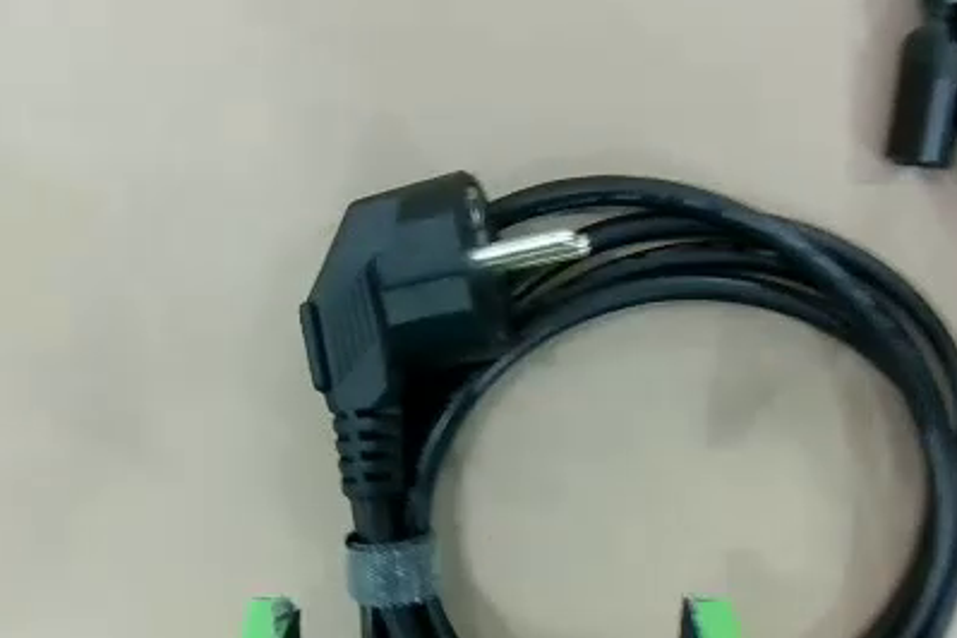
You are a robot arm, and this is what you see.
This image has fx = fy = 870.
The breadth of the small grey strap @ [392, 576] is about 2 cm.
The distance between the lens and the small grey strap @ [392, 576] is 17 cm.
